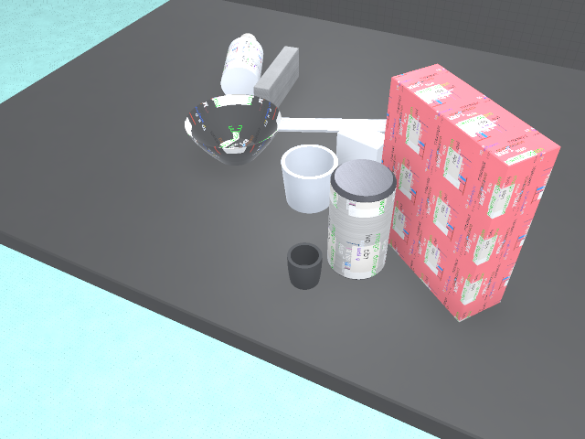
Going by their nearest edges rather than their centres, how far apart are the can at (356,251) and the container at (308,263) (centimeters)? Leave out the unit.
1.3
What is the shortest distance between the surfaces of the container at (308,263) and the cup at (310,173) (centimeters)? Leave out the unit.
8.4
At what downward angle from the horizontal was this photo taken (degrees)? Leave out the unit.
43
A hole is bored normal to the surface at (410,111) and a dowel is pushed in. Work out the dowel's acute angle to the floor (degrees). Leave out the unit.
0
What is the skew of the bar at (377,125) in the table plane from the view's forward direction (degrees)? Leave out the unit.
86
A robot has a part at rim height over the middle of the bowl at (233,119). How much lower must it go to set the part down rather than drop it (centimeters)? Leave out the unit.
5.3
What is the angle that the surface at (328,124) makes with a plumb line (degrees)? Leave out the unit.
90
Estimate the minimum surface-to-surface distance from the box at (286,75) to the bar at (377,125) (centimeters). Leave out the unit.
0.5
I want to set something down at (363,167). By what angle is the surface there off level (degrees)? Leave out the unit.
0
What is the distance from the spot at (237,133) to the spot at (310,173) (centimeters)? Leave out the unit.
15.0
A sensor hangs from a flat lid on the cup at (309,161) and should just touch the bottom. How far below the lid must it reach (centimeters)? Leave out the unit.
5.7
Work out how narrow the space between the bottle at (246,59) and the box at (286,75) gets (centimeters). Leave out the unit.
1.0
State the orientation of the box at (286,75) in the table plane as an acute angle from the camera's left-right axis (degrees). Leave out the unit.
71
